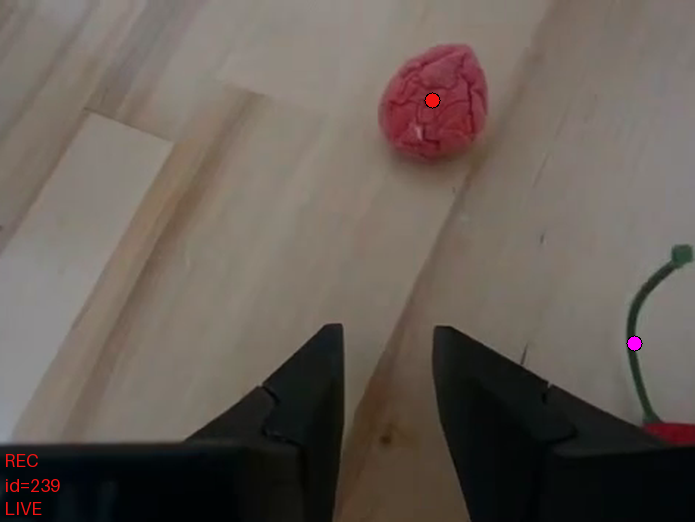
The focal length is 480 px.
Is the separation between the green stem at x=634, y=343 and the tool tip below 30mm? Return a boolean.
False
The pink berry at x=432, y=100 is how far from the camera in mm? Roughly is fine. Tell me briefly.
Depth: 121mm.
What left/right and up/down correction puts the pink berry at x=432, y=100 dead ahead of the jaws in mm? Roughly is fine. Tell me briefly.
12mm to the right and 54mm up in the gripper frame.
